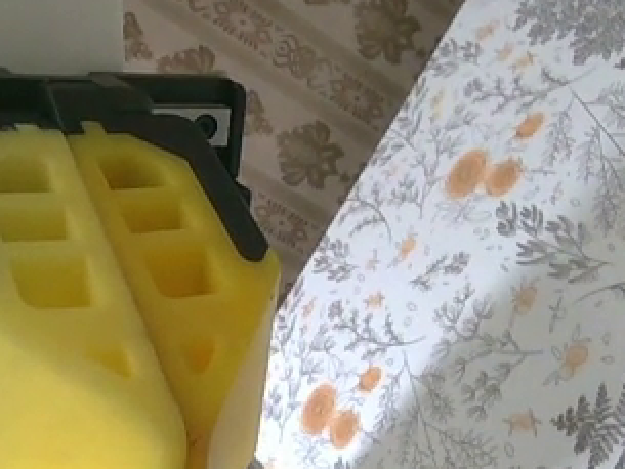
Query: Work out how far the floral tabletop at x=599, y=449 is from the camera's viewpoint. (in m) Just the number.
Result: 0.400
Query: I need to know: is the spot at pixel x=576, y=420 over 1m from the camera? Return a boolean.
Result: false
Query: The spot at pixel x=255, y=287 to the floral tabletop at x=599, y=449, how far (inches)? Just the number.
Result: 13.1
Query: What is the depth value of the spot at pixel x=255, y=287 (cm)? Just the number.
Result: 11.5
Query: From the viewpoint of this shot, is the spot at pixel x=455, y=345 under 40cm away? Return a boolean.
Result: false
